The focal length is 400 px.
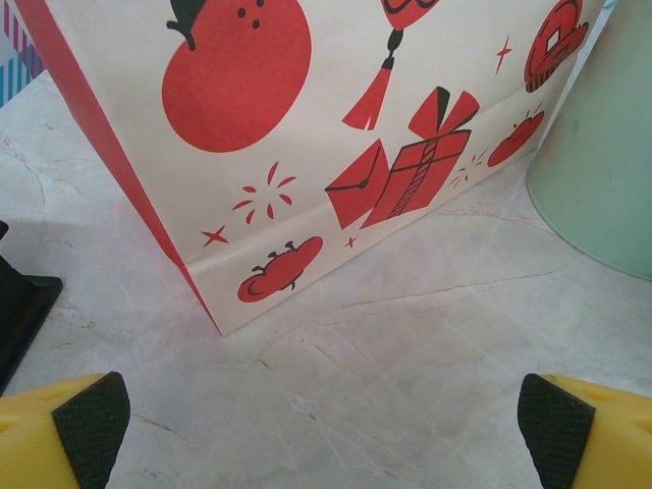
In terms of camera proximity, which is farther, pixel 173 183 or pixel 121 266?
pixel 121 266

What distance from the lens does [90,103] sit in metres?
0.082

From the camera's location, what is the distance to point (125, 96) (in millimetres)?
77

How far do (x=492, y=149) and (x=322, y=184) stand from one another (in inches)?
4.33

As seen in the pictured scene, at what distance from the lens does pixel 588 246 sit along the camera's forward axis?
0.609ft

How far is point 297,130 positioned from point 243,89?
2.3 centimetres

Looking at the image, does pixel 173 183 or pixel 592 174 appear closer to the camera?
pixel 173 183

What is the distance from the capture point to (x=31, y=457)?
65 millimetres

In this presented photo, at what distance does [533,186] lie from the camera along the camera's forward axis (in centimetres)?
20.8

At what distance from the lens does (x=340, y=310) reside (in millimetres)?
172

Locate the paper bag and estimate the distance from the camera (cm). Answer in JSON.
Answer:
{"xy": [306, 132], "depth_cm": 11.4}

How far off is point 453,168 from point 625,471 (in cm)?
13.8

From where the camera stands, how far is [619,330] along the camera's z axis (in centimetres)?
16.4

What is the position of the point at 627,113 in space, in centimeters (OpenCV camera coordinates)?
(11.6, -5.0, 14.9)

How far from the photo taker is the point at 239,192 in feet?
0.371

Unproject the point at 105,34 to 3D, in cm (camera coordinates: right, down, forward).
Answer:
(-3.7, -3.6, 6.8)

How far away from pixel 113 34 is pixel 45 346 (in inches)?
5.67

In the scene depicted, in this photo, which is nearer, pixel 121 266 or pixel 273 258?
pixel 273 258
